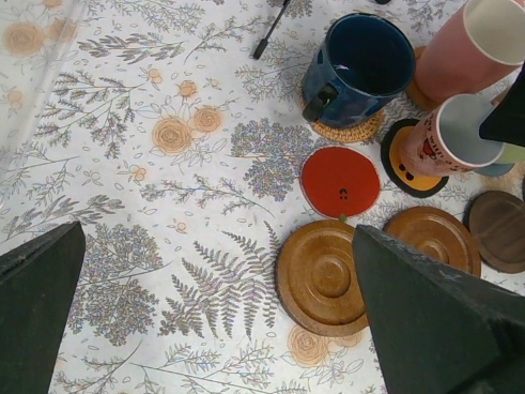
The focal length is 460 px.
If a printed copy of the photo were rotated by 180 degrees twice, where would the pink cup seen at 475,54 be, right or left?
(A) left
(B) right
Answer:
(B)
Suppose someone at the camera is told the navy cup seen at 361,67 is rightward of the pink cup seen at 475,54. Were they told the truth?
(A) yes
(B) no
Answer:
(B)
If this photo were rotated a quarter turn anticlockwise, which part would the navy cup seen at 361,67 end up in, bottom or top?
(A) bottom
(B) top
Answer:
(B)
